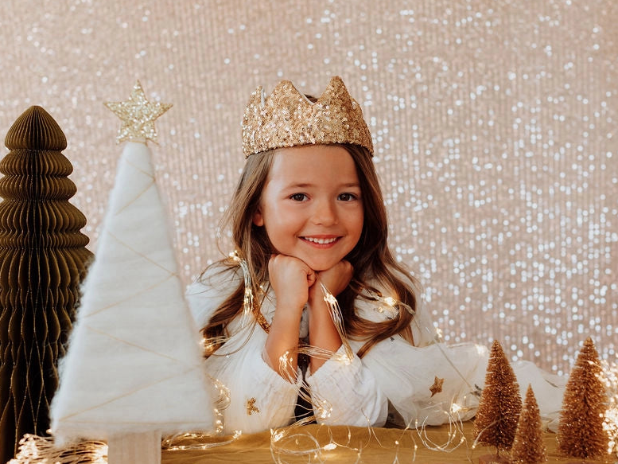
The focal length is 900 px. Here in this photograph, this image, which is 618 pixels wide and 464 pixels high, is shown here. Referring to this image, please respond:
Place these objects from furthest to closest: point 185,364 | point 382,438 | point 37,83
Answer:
1. point 37,83
2. point 382,438
3. point 185,364

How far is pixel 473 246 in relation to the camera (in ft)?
7.57

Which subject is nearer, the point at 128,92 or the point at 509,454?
the point at 509,454

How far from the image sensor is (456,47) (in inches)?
91.4

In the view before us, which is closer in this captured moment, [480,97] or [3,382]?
[3,382]

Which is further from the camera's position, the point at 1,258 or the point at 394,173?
the point at 394,173

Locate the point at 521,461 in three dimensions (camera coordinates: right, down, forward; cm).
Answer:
(30, 33, 127)

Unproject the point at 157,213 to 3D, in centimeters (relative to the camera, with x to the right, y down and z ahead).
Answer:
(-21, -3, 123)

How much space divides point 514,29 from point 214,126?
0.82 metres

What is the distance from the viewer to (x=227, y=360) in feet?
5.27

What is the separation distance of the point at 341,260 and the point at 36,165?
585 millimetres

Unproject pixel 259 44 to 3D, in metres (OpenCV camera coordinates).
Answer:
(-0.13, -0.48, 2.31)

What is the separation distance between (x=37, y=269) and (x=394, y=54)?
1278 mm

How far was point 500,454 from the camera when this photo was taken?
136 centimetres

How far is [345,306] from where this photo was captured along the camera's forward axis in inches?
65.5

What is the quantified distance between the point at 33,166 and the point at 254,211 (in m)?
0.46

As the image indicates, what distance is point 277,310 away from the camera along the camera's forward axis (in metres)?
1.57

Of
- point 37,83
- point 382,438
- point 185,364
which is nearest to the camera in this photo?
point 185,364

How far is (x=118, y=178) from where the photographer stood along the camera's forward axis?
124 cm

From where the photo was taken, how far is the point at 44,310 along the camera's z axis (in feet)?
4.32

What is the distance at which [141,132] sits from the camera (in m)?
1.26

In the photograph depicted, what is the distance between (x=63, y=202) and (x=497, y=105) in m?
1.32

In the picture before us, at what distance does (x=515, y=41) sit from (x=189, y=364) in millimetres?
1478
